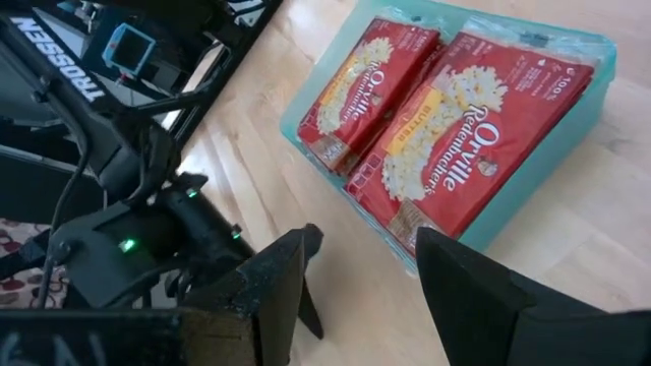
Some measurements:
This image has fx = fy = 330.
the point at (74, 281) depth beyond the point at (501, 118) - 3.3 cm
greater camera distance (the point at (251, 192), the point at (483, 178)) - the point at (251, 192)
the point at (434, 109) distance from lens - 25.3 cm
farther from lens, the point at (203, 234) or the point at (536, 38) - the point at (203, 234)
